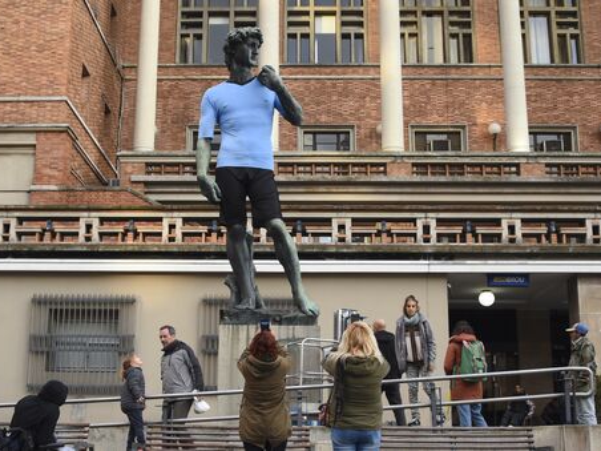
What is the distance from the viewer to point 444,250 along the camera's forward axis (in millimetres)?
18114

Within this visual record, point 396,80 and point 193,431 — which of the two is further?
point 396,80

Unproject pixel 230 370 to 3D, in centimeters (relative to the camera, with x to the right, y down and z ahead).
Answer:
(-73, 151, 971)

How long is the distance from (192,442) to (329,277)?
8859 millimetres

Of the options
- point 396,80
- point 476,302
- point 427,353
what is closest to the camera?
point 427,353

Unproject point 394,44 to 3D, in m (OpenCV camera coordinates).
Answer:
(2.72, -5.25, 27.08)

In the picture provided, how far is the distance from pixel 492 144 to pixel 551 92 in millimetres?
3005

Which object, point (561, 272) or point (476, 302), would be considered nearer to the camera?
point (561, 272)

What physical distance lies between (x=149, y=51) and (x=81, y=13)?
330cm

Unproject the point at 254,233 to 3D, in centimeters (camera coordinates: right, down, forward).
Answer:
(-93, 16, 1884)

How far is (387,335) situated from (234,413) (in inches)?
106

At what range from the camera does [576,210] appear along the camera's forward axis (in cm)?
2055

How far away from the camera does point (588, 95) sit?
32.6 m

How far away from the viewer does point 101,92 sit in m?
28.6

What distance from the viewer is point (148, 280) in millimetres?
18067

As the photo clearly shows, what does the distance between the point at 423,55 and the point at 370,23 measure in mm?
2175

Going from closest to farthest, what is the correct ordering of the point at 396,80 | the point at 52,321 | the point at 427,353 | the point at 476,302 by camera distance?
1. the point at 427,353
2. the point at 52,321
3. the point at 476,302
4. the point at 396,80

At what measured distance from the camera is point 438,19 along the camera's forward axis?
33051 millimetres

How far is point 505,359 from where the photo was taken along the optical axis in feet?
79.8

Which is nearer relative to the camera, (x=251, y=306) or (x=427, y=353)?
(x=251, y=306)

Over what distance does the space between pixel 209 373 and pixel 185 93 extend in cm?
1679

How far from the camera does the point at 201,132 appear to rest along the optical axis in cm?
969

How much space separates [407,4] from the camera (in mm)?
33053
